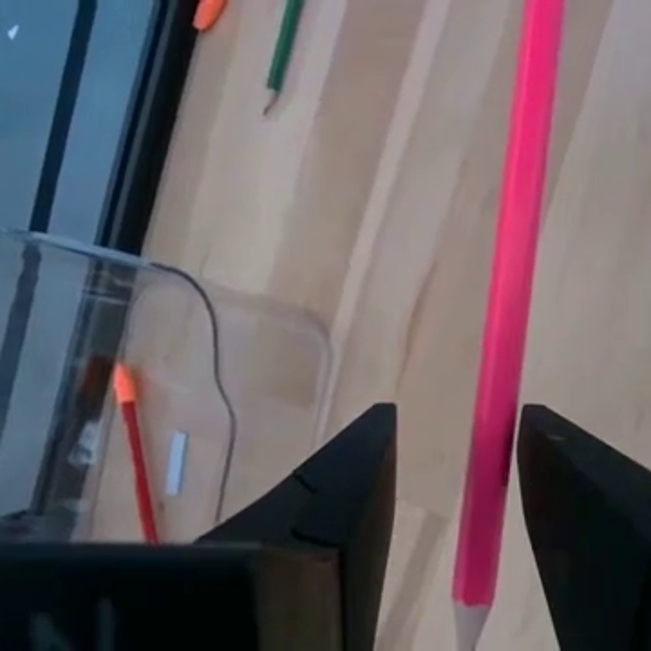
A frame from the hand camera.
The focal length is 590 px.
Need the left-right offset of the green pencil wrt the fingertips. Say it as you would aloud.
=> left by nine centimetres
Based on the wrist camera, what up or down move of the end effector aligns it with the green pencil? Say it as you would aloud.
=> up by eight centimetres
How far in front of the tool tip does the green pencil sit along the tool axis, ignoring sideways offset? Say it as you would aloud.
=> twenty-seven centimetres
